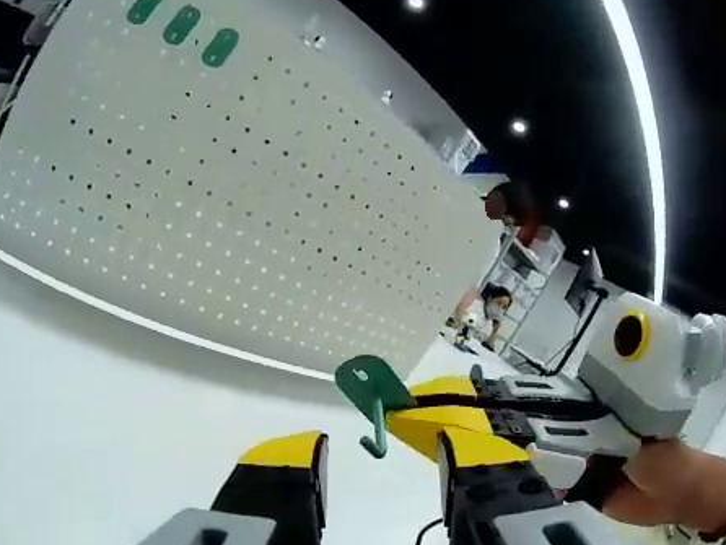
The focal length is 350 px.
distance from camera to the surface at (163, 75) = 26 cm
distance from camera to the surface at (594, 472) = 12 cm
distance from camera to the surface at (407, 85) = 295 cm
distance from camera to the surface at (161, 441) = 23 cm
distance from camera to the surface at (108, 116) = 25 cm
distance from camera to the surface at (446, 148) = 274 cm
